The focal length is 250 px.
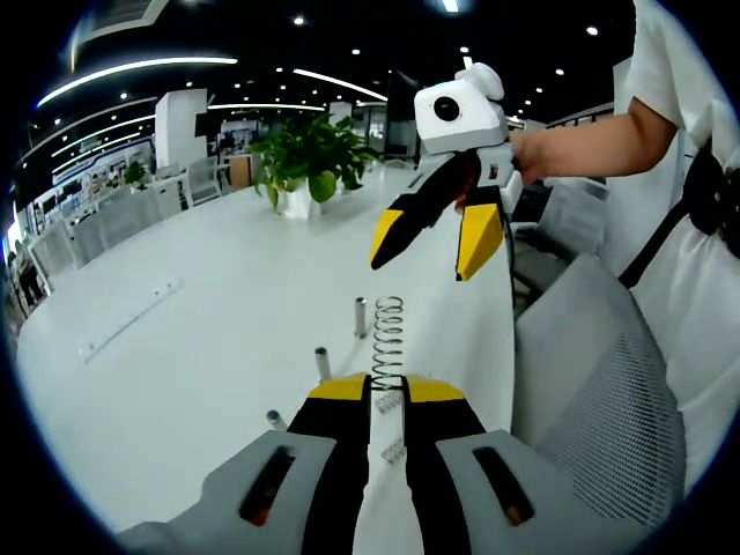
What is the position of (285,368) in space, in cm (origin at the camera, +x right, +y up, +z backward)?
(-11.2, -11.4, -25.7)

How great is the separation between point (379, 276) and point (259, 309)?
215 mm

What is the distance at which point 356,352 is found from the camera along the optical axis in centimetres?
29.1

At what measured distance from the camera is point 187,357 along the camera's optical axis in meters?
0.237

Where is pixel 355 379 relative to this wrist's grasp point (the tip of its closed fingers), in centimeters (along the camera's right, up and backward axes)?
(-1.4, 1.1, 1.6)

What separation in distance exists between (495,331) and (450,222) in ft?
1.542

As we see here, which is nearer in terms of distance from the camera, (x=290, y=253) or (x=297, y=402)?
(x=297, y=402)

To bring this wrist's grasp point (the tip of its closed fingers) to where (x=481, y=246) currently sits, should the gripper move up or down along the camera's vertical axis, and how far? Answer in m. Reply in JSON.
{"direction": "up", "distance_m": 0.073}

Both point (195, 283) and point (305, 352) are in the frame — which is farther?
point (195, 283)

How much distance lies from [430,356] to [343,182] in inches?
22.36

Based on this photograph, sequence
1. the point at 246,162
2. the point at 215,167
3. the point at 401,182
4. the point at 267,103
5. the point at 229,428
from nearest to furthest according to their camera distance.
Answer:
the point at 229,428 < the point at 401,182 < the point at 215,167 < the point at 246,162 < the point at 267,103

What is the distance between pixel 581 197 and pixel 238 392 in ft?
6.023

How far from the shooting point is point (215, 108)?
3.865m

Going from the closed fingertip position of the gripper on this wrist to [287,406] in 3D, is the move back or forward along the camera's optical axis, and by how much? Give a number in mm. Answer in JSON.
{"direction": "forward", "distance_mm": 99}

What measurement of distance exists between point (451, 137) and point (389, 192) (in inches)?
34.10

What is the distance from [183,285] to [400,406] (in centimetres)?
44.6

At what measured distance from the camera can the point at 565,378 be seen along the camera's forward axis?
19.9 cm

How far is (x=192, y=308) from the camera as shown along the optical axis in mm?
319

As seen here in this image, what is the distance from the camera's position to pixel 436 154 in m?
0.212

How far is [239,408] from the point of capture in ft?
0.655

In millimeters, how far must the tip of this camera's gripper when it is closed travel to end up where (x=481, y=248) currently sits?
92

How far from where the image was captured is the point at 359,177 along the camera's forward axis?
28.90 inches

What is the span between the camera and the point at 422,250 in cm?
54.8

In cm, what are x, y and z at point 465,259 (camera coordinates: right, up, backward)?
(4.7, 0.7, -13.0)

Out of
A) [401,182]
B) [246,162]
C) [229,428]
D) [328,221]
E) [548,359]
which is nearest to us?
[229,428]

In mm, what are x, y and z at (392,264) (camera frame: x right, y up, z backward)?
(24, 14, -483)

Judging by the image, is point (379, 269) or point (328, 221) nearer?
point (379, 269)
